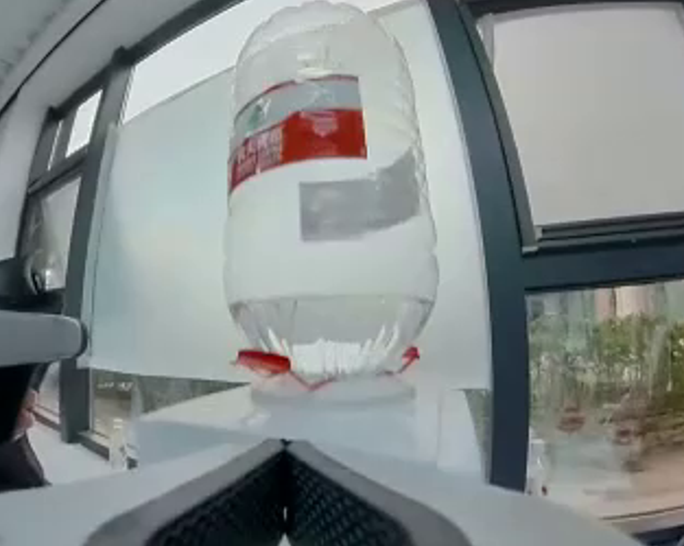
> Which has the larger depth value, point 110,298 or point 516,92?
Point 110,298
> Find the depth of point 372,195. Round it. Don't use digits.
Twenty-nine centimetres
> Looking at this photo, what's the depth of point 538,232? Round it. Don't use digits.
Sixty-nine centimetres
> What is the distance between the camera and point 130,158? Round it. Don't use digits.
One hundred thirty-three centimetres
> how far away is point 22,287 from the camera in this shot
Round it. Don't use digits.
Seventy-seven centimetres
